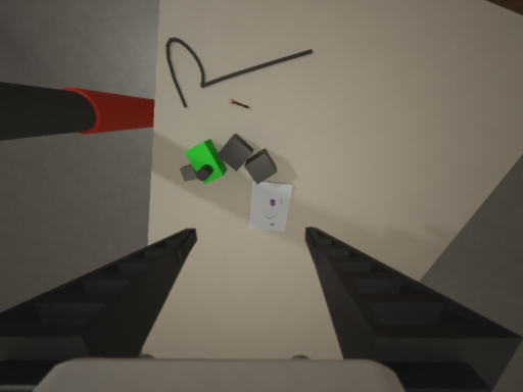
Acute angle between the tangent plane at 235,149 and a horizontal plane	0°
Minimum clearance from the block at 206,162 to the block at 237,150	1.0 centimetres
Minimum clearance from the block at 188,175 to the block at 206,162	1.0 centimetres
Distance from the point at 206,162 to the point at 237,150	7.1 centimetres
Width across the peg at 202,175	2.4 centimetres
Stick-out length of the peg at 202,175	4.0 centimetres
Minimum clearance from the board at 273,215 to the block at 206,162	6.6 centimetres
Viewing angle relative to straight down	23°
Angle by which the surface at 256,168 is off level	0°
